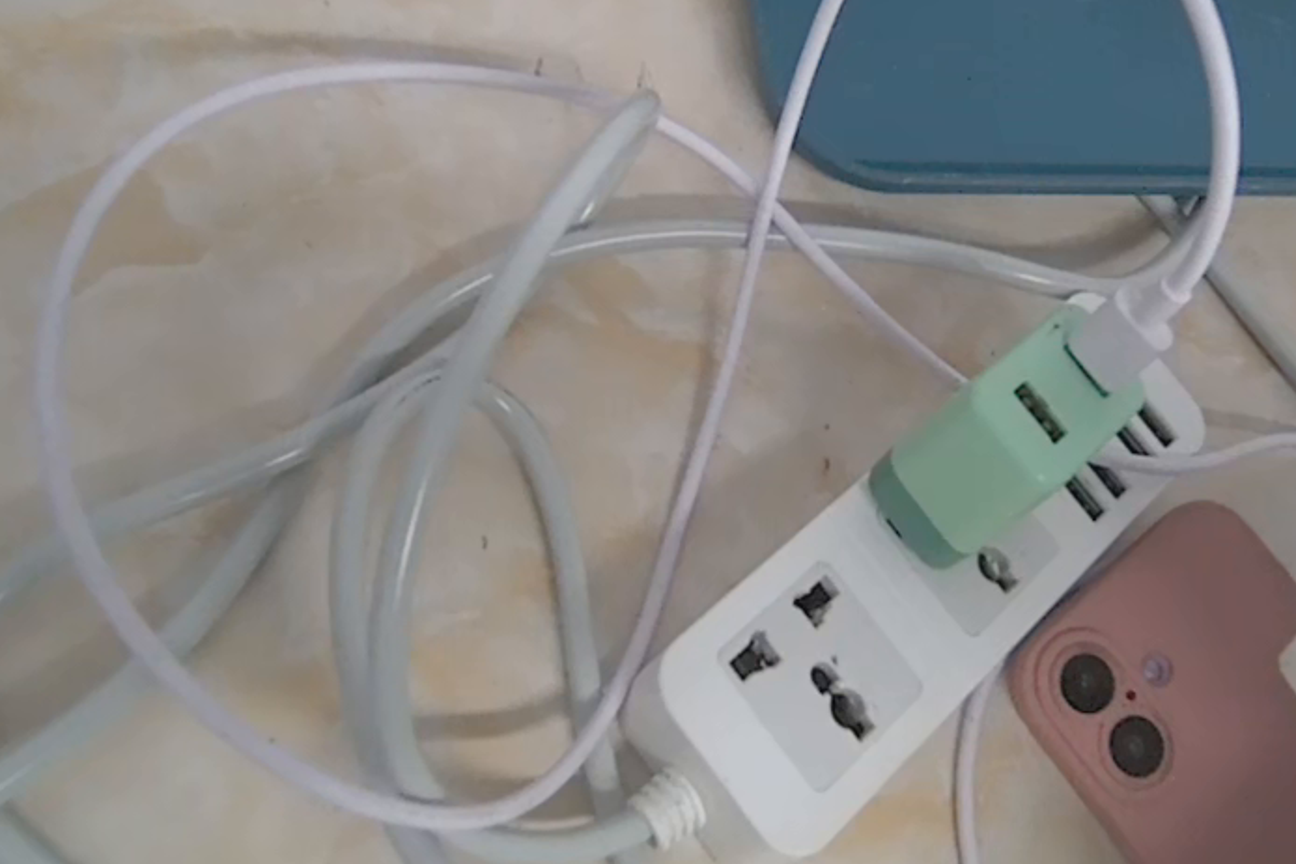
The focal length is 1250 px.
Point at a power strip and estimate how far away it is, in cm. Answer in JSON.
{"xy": [826, 668], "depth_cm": 25.7}
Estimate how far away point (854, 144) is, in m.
0.335
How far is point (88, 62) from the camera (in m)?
0.285
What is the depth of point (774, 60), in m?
0.334
